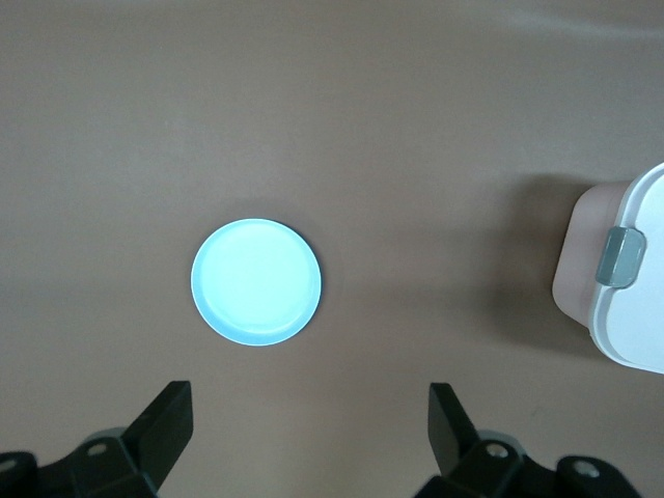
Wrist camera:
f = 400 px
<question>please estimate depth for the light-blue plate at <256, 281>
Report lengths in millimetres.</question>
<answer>Approximately 590 millimetres.</answer>
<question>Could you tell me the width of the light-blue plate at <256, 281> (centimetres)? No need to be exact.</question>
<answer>Approximately 19 centimetres.</answer>
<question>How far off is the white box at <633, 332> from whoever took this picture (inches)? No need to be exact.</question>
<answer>Approximately 17 inches.</answer>
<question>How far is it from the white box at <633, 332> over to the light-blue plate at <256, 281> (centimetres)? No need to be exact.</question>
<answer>Approximately 47 centimetres.</answer>
